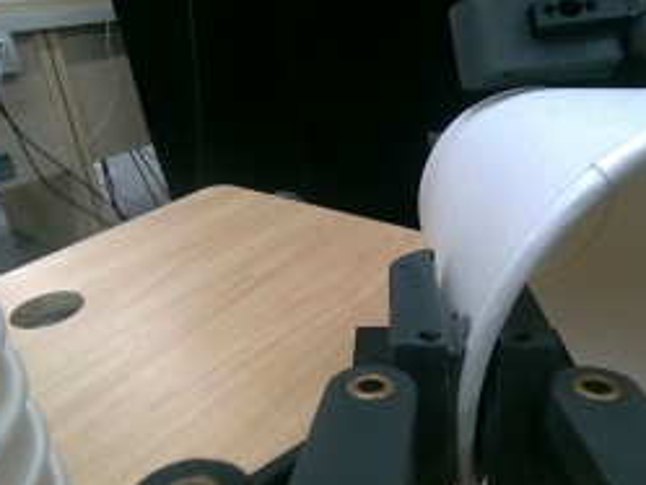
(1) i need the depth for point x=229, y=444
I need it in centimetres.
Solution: 30.2 cm from the camera.
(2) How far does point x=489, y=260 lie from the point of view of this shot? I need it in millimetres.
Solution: Close to 82 mm.
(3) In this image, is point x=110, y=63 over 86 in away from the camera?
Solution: Nope.
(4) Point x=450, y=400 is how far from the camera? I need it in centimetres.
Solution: Somewhere near 8.0 cm.
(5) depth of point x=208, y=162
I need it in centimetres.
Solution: Roughly 154.0 cm.
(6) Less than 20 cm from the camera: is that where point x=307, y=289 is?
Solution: Nope.
